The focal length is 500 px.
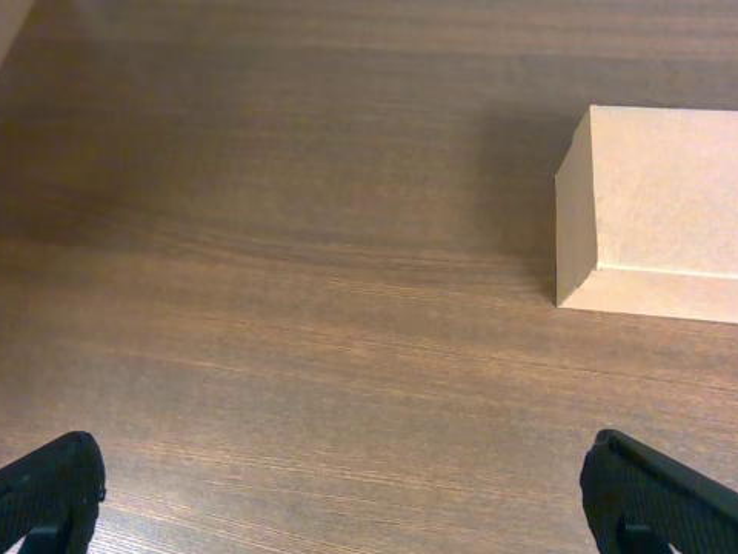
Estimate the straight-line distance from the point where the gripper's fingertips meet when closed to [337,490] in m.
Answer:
0.328

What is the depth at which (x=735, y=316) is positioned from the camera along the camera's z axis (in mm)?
401

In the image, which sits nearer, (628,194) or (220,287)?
(628,194)

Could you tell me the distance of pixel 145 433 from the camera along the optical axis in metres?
0.421

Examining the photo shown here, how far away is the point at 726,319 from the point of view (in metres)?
0.412

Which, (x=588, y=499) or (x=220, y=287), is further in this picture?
(x=220, y=287)

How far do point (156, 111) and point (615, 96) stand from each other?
1.617ft

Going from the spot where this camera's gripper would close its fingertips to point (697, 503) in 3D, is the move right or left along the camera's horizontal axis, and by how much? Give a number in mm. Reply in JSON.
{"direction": "right", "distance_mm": 48}

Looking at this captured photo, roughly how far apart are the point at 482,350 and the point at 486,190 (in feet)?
0.514

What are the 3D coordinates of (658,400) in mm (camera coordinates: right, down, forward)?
(230, 98, 401)

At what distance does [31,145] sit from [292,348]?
1.301 ft

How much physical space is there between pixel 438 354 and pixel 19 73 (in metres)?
0.606

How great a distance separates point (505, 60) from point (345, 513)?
1.553 feet

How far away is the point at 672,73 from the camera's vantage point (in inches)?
20.37

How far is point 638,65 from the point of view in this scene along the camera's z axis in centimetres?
52.4

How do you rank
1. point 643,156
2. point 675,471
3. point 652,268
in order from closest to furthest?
1. point 675,471
2. point 652,268
3. point 643,156

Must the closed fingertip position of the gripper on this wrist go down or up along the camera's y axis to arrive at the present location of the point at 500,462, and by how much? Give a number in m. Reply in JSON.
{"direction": "down", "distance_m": 0.111}

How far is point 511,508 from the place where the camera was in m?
0.380

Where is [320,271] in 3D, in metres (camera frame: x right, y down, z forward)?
(-0.045, -0.005, 0.464)

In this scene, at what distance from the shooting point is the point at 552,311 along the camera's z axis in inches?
17.10

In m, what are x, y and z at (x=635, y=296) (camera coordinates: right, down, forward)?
(0.202, 0.015, 0.384)

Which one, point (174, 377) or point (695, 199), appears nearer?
point (695, 199)

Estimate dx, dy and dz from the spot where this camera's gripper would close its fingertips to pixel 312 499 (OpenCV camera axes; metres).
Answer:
(-0.041, 0.142, 0.297)

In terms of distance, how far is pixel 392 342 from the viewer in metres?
0.435

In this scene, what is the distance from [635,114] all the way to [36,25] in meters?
0.705

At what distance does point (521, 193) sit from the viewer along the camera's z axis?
47.8cm

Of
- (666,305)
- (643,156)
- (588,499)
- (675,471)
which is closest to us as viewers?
(675,471)
